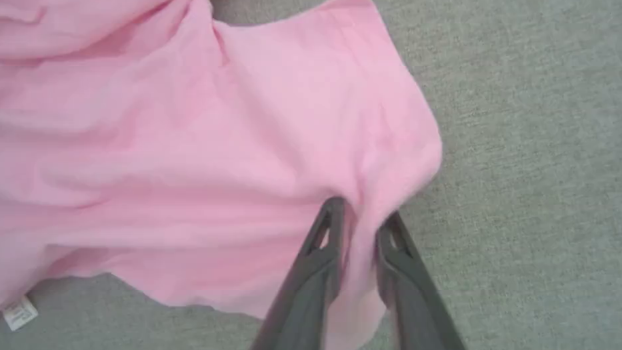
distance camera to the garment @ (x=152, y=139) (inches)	6.4
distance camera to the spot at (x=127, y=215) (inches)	6.3
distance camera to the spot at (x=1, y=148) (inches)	7.0
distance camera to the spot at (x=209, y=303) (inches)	5.7
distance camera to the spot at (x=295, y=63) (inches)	5.6
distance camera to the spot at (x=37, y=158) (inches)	6.8
